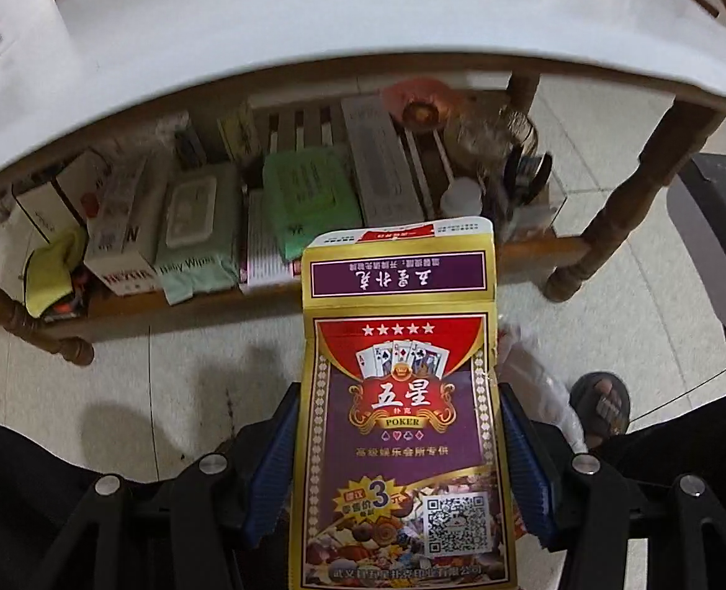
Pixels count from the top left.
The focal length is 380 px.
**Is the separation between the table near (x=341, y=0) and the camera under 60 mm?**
No.

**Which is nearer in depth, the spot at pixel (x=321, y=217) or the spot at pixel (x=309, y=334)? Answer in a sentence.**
It's the spot at pixel (x=309, y=334).

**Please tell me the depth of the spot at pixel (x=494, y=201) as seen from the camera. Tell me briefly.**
448 mm.

